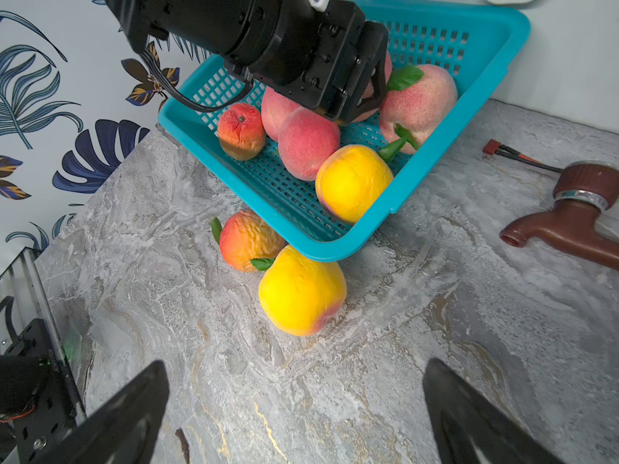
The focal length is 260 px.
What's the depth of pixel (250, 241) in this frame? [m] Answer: 0.270 m
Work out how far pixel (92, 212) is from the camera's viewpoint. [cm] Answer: 49.4 cm
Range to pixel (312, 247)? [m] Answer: 0.190 m
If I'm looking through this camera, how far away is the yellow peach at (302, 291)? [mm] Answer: 218 mm
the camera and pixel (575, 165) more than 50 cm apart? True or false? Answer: False
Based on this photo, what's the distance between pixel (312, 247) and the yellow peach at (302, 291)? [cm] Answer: 4.6 cm
